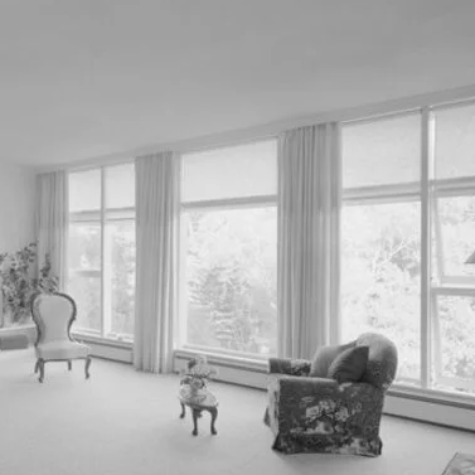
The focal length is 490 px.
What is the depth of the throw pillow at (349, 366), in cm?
351.4
